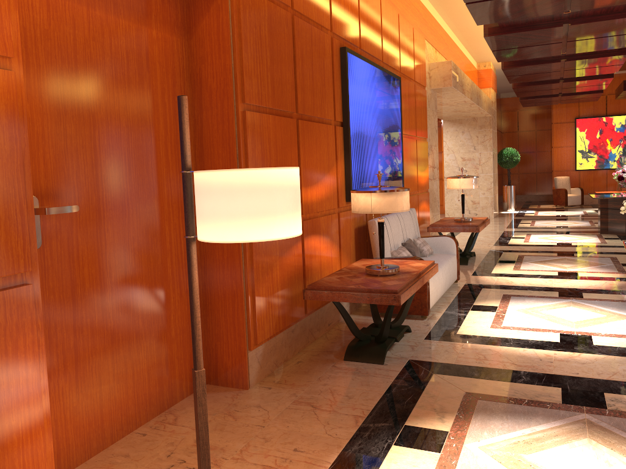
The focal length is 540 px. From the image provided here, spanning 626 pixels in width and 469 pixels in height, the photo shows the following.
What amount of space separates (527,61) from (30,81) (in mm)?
9744

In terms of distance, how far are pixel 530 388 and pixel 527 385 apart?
50 millimetres

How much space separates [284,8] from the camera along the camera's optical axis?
408cm

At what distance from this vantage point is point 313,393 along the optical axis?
3.49 metres

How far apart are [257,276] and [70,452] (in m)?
1.47

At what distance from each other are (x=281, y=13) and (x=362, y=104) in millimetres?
1727

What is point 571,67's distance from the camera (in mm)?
10670

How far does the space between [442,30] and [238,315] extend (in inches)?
316

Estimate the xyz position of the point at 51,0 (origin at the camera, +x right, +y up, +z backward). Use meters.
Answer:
(-1.25, 1.02, -2.60)

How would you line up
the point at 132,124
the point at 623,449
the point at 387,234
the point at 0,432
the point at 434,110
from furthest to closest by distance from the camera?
1. the point at 434,110
2. the point at 387,234
3. the point at 132,124
4. the point at 623,449
5. the point at 0,432

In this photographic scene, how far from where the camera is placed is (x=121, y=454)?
282cm

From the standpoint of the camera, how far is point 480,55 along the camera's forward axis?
44.3 ft

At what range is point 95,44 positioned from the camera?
2846 millimetres

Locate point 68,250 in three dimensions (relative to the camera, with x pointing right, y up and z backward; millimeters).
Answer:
(-1208, -184, -2673)

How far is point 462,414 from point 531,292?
10.7ft

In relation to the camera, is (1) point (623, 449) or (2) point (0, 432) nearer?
(2) point (0, 432)

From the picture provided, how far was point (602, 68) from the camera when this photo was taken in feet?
35.7

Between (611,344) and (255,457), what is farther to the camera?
(611,344)

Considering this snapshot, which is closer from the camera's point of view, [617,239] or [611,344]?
[611,344]

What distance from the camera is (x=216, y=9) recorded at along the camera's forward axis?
11.3 feet

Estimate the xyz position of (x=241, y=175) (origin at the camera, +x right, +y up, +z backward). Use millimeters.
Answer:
(-184, 97, -1401)

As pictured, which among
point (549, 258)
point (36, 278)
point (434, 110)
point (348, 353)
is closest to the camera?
point (36, 278)

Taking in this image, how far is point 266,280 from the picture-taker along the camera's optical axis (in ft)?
12.3
